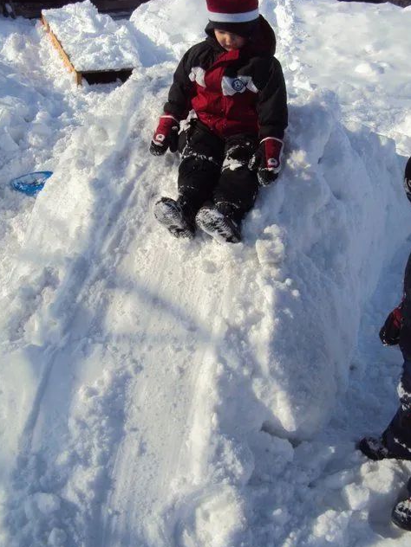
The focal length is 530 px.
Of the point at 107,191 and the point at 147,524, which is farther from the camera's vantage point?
the point at 107,191

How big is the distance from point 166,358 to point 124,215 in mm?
941

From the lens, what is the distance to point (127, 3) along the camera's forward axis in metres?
8.67

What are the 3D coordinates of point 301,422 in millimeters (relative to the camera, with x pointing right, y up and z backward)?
(416, -648, -2328)

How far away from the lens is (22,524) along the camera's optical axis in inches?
75.1

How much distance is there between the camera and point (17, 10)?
812 centimetres

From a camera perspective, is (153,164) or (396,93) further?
(396,93)

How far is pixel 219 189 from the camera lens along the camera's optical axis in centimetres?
273

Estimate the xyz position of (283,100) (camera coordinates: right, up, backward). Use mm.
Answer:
(409, 902, -2759)

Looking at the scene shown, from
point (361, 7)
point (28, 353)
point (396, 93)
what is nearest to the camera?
point (28, 353)

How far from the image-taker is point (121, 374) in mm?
2309

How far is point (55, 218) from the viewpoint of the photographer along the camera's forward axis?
3.06 m

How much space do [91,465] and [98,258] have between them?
3.52 ft

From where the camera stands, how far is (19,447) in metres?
2.11

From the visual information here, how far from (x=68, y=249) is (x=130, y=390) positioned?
3.00 feet

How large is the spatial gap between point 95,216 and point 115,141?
2.05ft

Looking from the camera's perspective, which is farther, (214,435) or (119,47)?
(119,47)

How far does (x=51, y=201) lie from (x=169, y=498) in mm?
1891

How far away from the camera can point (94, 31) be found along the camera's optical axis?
6.45 m

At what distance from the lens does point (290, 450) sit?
7.44 feet

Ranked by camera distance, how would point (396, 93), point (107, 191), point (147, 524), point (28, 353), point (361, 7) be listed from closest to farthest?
1. point (147, 524)
2. point (28, 353)
3. point (107, 191)
4. point (396, 93)
5. point (361, 7)

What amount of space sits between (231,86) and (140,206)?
82cm

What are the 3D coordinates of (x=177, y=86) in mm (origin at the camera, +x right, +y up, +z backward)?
(-163, 1085, -3064)
